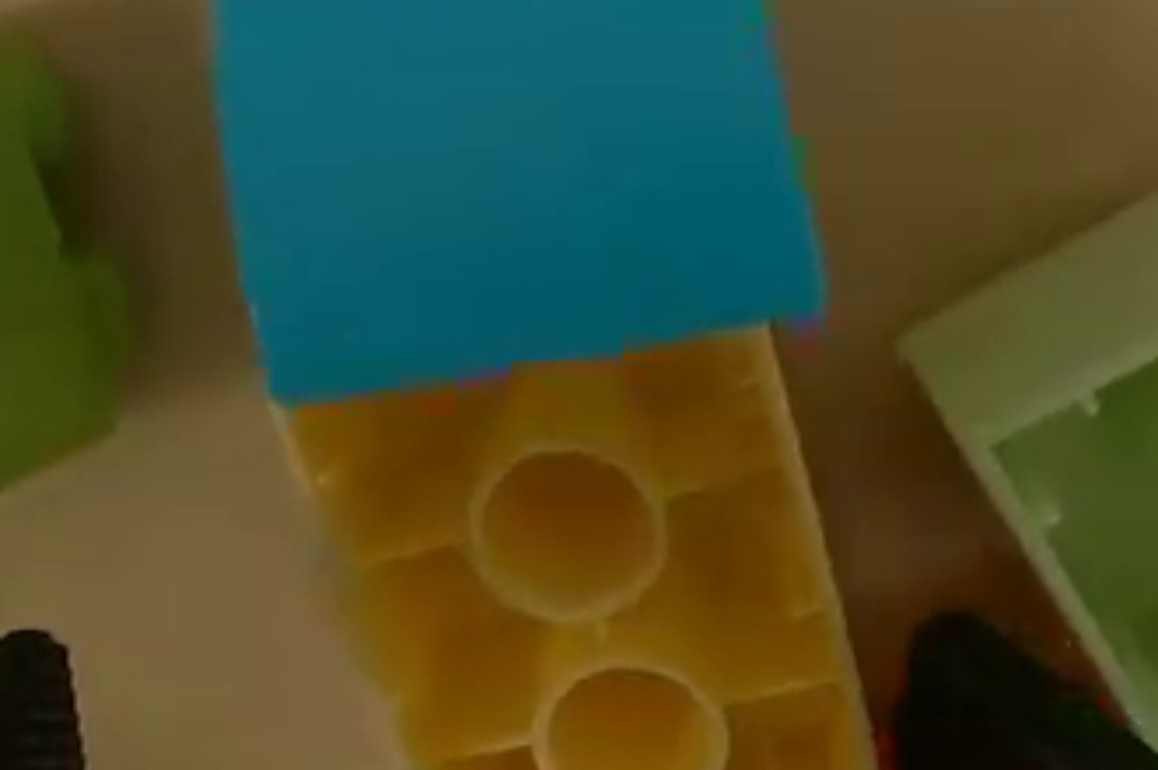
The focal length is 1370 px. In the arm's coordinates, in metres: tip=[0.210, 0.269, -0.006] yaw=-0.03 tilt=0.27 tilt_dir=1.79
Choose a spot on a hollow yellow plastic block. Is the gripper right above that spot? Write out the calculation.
Hollow yellow plastic block: pixel (599, 621)
Spot straight below the gripper: (494, 676)
Gap right in the image ≈ 0.007 m
Gap up in the image ≈ 0.005 m
Image right, in the arm's axes = (cos(yaw), sin(yaw)) = (cos(-0.03), sin(-0.03)) = (1.000, -0.030)
Image up, in the arm's axes = (-sin(yaw), cos(yaw)) = (0.030, 1.000)
Move = gap right × image right + gap up × image up = 0.007 × (1.000, -0.030) + 0.005 × (0.030, 1.000) = (0.007, 0.005) m
New position = tip + move = (0.210, 0.269) + (0.007, 0.005) = (0.217, 0.274) m
Length of the move = √(0.007² + 0.005²) = 0.009 m
Lined up (within 0.02 m)? 0.009 < 0.02, so yes
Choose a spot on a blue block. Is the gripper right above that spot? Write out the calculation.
Blue block: pixel (498, 85)
Spot straight below the gripper: (494, 676)
Gap right in the image ≈ 0.001 m
Gap up in the image ≈ 0.044 m
Image right, in the arm's axes = (cos(yaw), sin(yaw)) = (cos(-0.03), sin(-0.03)) = (1.000, -0.030)
Image up, in the arm's axes = (-sin(yaw), cos(yaw)) = (0.030, 1.000)
Move = gap right × image right + gap up × image up = 0.001 × (1.000, -0.030) + 0.044 × (0.030, 1.000) = (0.002, 0.044) m
New position = tip + move = (0.210, 0.269) + (0.002, 0.044) = (0.212, 0.313) m
Length of the move = √(0.002² + 0.044²) = 0.044 m
Lined up (within 0.02 m)? 0.044 ≥ 0.02, so no
